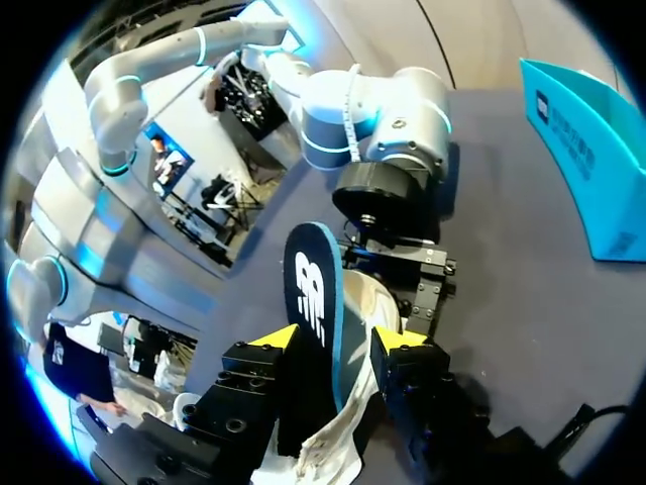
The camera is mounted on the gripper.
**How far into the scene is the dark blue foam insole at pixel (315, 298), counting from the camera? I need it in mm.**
117 mm

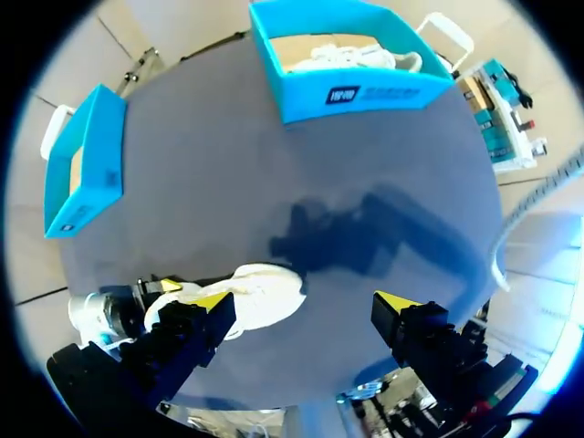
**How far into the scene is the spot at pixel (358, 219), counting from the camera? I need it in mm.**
347 mm

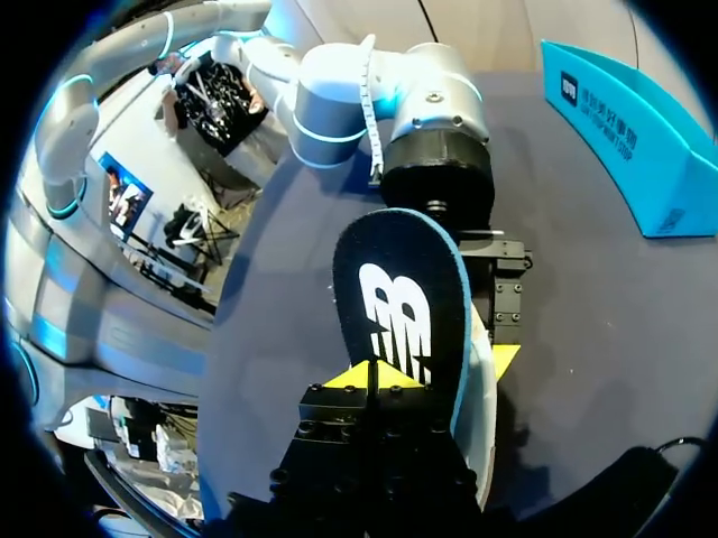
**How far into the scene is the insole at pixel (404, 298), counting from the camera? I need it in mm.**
85 mm

